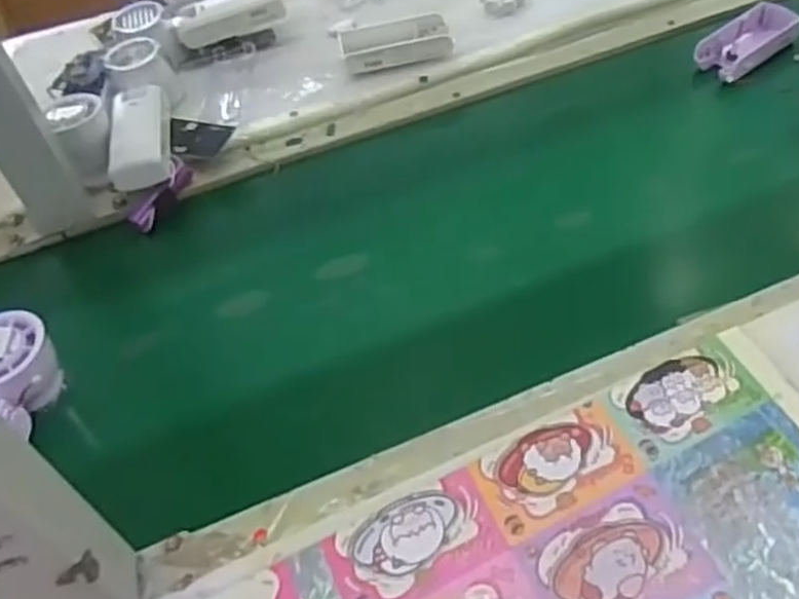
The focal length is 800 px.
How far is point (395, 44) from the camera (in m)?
0.768
